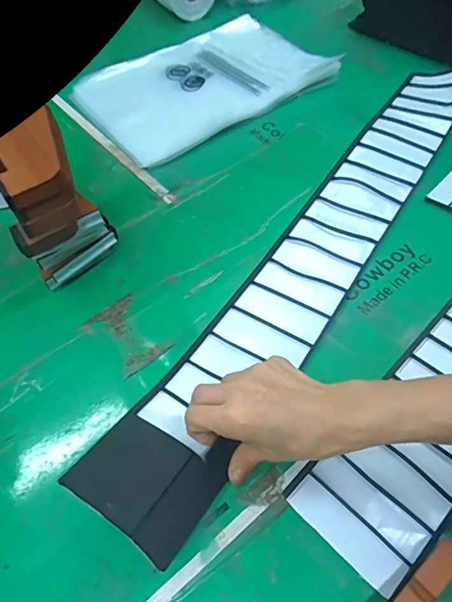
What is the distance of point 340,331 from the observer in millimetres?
425

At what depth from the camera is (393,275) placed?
1.492 feet

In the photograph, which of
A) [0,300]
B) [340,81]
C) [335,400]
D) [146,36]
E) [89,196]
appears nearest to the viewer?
[335,400]

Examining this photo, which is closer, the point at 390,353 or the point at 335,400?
the point at 335,400

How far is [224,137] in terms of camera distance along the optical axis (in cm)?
63.2

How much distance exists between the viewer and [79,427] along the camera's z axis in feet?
1.27

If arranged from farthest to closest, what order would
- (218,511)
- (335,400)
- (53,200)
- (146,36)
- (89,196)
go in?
(146,36) → (89,196) → (53,200) → (218,511) → (335,400)

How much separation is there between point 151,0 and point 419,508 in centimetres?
100.6

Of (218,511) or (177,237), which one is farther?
(177,237)

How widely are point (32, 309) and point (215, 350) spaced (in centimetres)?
20.5

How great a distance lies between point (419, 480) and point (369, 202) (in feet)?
1.01

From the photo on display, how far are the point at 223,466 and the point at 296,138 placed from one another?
45.6 cm

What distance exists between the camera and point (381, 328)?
42.0 cm

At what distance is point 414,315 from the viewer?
0.42 meters

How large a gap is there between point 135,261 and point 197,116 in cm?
28.4

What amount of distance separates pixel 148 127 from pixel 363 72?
37.0cm

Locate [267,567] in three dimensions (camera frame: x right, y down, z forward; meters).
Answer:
(0.029, 0.189, 0.314)

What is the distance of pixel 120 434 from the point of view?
13.38 inches

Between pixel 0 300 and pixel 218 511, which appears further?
pixel 0 300

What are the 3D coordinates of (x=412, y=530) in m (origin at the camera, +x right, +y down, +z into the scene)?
(0.134, 0.165, 0.319)

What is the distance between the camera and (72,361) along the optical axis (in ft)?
1.40

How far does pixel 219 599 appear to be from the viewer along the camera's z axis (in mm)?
305

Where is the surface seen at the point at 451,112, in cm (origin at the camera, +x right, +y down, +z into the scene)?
(30.4, -25.4, 59.9)
